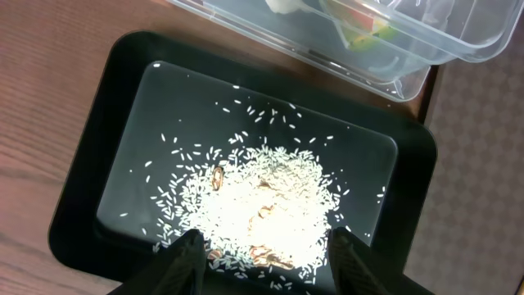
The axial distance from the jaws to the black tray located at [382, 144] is 158 millimeters.
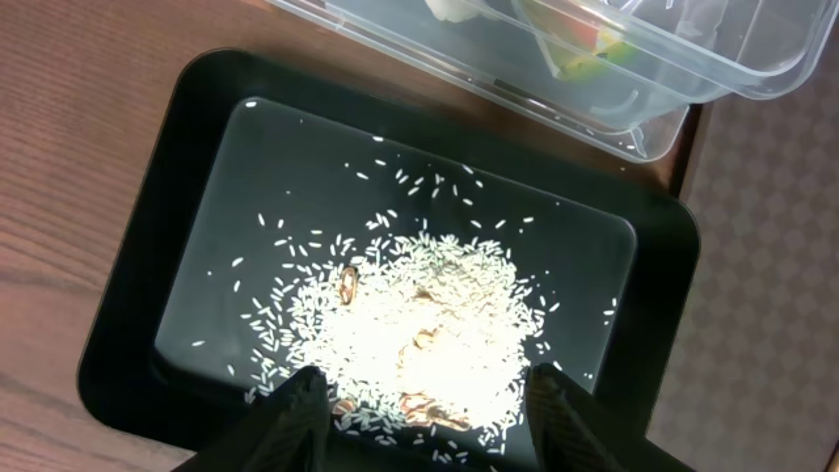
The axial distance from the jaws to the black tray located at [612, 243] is 154 millimeters.
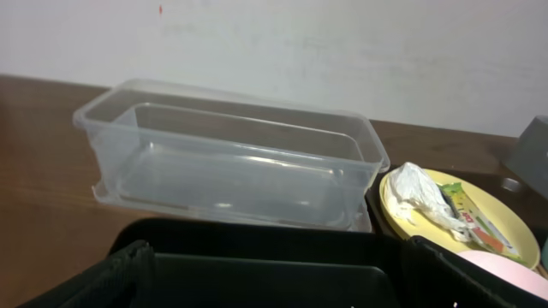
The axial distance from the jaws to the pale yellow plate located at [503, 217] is 222 millimeters.
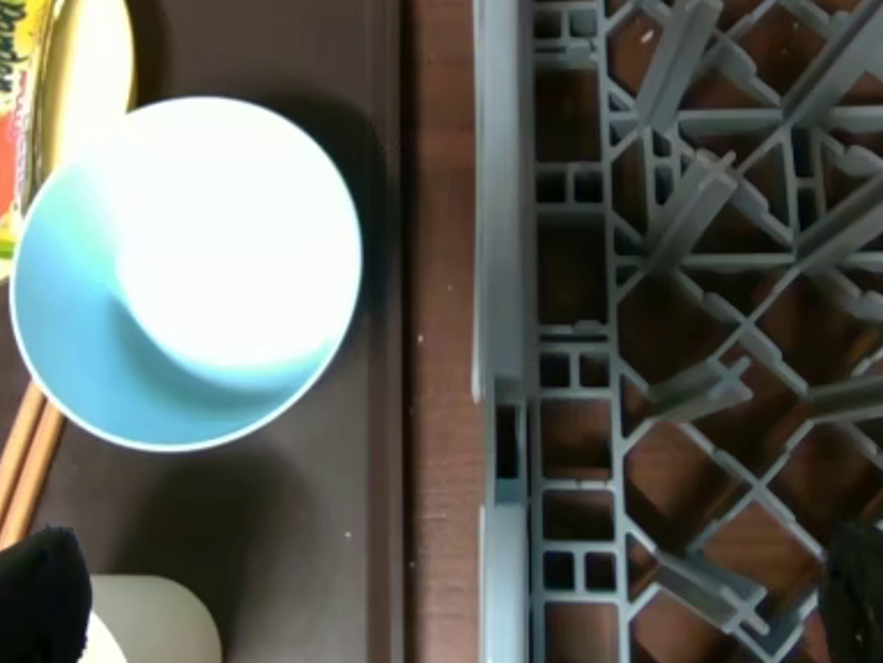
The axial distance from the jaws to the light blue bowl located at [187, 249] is 201 millimeters.
